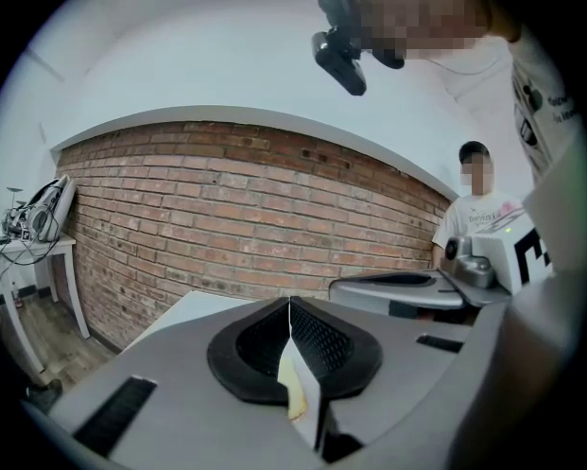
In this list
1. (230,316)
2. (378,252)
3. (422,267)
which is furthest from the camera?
(422,267)

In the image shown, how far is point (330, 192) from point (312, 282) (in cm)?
37.7

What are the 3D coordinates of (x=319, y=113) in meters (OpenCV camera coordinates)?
(0.088, -0.414, 0.392)

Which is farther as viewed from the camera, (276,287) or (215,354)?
(276,287)

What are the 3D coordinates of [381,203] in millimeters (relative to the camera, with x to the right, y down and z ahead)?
(417, -147, 608)

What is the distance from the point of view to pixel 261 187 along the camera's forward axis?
0.52 m

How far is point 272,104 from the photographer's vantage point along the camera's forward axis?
36.6 centimetres

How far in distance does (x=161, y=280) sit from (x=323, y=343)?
70.6 cm

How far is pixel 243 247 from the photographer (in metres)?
0.52

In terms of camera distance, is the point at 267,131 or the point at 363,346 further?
the point at 267,131

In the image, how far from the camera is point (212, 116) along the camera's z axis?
0.40m

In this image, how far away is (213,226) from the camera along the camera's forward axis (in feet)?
1.62

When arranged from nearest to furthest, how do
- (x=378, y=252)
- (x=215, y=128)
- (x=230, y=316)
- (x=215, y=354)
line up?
(x=215, y=354), (x=230, y=316), (x=215, y=128), (x=378, y=252)

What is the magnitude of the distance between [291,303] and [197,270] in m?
0.55

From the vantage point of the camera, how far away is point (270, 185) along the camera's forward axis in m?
0.52

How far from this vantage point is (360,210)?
23.21 inches

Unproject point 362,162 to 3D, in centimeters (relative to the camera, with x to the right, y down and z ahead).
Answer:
(32.2, -33.8, 58.3)

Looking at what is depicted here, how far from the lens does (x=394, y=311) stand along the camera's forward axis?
79 millimetres

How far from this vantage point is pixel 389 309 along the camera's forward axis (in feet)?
0.27

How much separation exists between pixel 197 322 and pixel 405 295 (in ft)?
0.43

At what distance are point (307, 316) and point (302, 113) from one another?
1.792 feet

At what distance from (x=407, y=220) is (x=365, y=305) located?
785 millimetres
